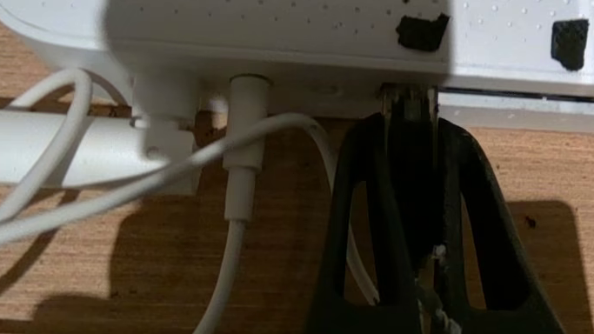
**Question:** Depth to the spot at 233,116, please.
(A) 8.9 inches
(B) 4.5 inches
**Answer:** (B)

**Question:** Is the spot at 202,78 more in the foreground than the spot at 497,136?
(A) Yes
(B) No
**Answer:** (A)

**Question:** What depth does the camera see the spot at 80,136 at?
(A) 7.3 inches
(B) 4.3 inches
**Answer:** (B)

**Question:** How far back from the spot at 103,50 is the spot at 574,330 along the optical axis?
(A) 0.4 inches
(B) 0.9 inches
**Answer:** (B)

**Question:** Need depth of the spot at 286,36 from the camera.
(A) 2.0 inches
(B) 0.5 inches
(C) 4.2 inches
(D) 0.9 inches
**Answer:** (C)

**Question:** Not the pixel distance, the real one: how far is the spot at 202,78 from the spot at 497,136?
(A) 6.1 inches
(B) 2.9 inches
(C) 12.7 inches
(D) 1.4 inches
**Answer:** (B)

